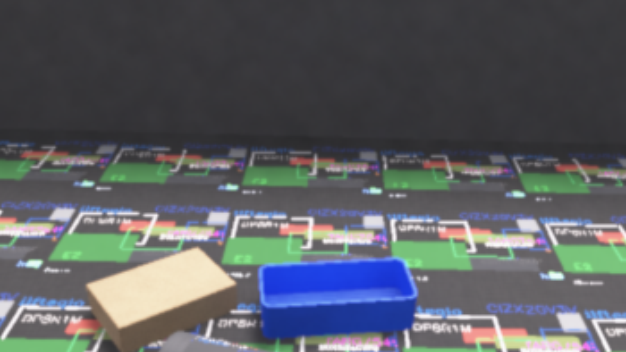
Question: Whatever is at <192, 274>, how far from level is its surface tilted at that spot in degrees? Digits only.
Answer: 0

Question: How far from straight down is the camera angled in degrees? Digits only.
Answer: 63

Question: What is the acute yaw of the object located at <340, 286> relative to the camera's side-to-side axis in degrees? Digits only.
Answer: 6

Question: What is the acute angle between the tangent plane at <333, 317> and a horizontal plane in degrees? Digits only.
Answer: 90

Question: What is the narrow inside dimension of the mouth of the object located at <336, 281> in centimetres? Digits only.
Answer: 5.3

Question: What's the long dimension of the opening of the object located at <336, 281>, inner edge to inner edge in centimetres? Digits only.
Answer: 11.7

